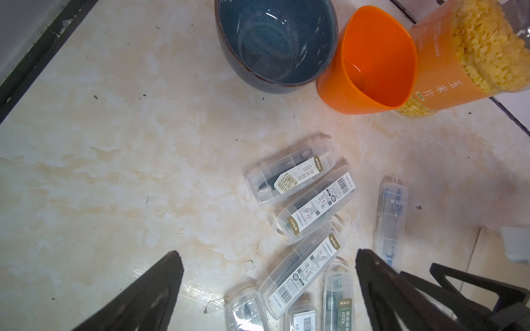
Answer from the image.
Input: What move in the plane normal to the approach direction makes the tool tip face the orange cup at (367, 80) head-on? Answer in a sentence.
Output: Lining up the fingers on the orange cup means moving them 158 millimetres right and 59 millimetres up.
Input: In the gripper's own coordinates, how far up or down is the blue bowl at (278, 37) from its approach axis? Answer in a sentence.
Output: To bring the jaws onto the blue bowl vertically in the wrist view, the gripper should travel 112 millimetres up.
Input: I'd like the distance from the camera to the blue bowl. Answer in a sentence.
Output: Measured from the camera, the blue bowl is 253 millimetres away.
